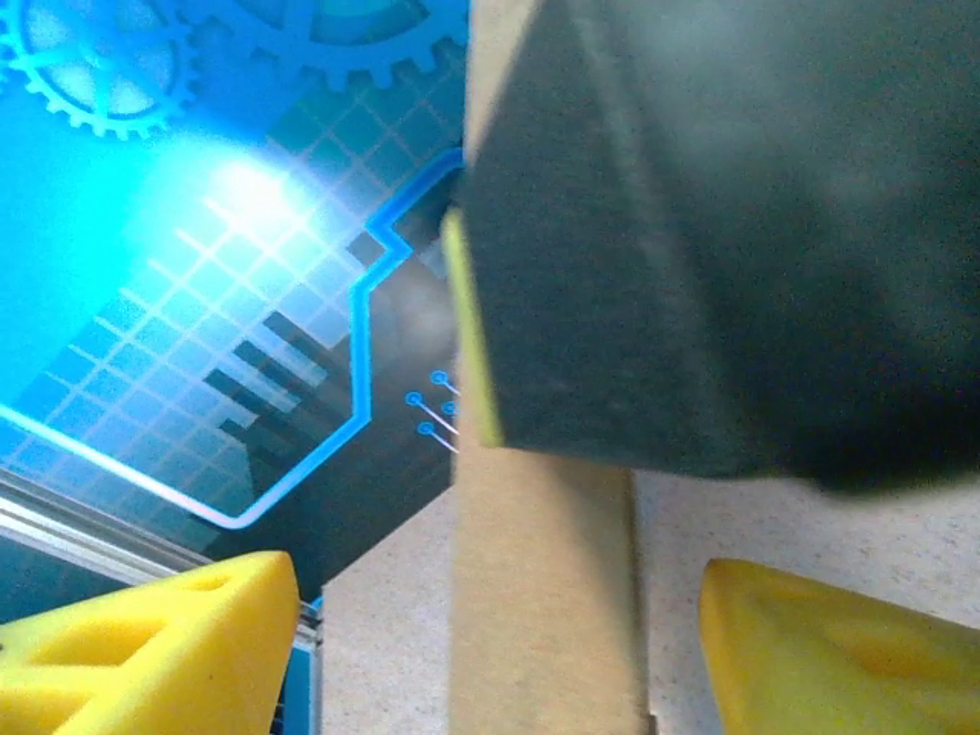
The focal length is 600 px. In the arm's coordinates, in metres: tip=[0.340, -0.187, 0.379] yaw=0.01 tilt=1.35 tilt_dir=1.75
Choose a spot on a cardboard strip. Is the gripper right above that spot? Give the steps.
Cardboard strip: pixel (544, 599)
Spot straight below the gripper: (516, 597)
Error right in the picture ≈ 0.004 m
Error up in the picture ≈ -0.001 m
Picture right, in the arm's axes = (cos(yaw), sin(yaw)) = (cos(0.01), sin(0.01)) = (1.000, 0.010)
Picture up, in the arm's axes = (-sin(yaw), cos(yaw)) = (-0.010, 1.000)
Move = error right * picture right + error up * picture up = 0.004 * (1.000, 0.010) + (-0.001) * (-0.010, 1.000) = (0.004, -0.001) m
New position = tip + move = (0.340, -0.187) + (0.004, -0.001) = (0.344, -0.188) m
Length of the move = sqrt(0.004^2 + (-0.001)^2) = 0.004 m
Lined up (within 0.02 m)? 0.004 < 0.02, so yes
